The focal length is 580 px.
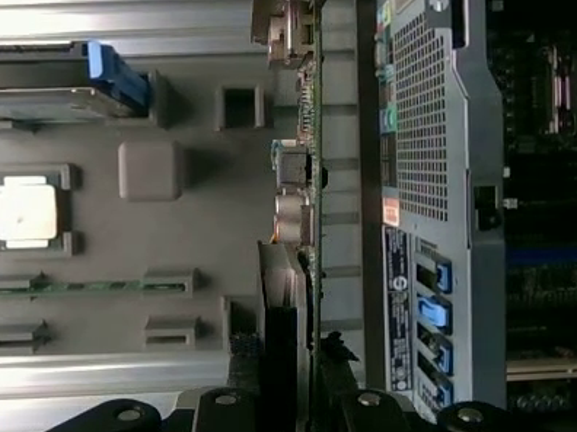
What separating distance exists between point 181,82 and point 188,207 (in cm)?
9.0

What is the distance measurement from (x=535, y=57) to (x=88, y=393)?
0.404m

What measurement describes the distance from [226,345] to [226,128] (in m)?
0.147

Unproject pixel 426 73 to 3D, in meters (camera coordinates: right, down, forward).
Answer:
(0.074, -0.077, 0.307)

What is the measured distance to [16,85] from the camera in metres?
0.250

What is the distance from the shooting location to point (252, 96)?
0.374 meters

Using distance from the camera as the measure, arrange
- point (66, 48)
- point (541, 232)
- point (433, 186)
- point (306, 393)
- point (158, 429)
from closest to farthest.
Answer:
point (158, 429), point (306, 393), point (66, 48), point (433, 186), point (541, 232)

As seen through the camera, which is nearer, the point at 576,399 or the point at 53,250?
the point at 53,250

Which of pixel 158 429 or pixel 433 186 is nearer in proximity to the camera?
pixel 158 429

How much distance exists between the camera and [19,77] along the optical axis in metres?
0.250

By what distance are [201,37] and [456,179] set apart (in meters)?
0.227

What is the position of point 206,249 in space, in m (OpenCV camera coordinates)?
(-0.060, 0.024, 0.415)

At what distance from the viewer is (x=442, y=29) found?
0.278 meters

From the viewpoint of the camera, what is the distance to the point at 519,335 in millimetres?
425

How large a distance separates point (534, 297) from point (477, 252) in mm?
192

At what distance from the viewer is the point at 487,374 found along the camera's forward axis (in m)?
0.266

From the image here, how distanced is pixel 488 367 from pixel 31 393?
1.065 feet

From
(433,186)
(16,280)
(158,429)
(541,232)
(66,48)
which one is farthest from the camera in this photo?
(541,232)

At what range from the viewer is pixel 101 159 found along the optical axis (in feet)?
1.317

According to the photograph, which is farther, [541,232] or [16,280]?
[541,232]

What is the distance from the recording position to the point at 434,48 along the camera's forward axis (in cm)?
28.9

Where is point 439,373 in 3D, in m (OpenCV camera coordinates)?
(0.077, 0.080, 0.303)

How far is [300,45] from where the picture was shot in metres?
0.139
